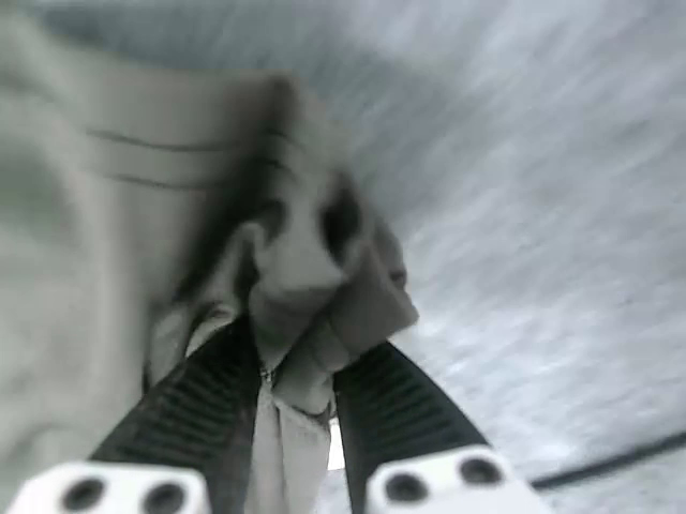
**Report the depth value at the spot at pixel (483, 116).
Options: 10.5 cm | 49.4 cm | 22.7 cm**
10.5 cm

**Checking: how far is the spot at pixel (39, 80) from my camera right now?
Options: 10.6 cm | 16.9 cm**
10.6 cm

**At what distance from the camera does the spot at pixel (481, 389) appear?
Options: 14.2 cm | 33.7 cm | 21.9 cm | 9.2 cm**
14.2 cm

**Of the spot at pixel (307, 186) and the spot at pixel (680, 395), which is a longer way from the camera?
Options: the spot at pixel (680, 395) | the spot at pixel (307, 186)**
the spot at pixel (680, 395)

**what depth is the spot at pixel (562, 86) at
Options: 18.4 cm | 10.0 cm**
10.0 cm

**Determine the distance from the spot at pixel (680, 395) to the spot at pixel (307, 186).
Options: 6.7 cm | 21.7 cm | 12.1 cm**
12.1 cm

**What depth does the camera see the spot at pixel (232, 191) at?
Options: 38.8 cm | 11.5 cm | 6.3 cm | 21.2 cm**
11.5 cm

